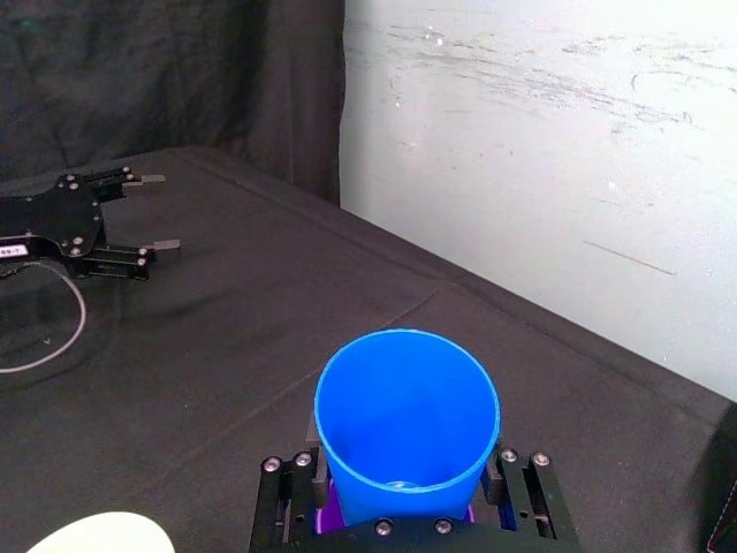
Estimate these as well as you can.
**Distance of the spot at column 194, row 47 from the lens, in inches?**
Roughly 27.9 in.

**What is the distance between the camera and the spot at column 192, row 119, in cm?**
Close to 77.7 cm.

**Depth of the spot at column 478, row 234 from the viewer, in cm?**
Its depth is about 79.0 cm.

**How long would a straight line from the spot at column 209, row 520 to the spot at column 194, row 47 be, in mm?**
They're about 705 mm apart.

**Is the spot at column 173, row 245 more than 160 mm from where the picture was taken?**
yep

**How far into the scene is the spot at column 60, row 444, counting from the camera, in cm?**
Its depth is about 29.9 cm.

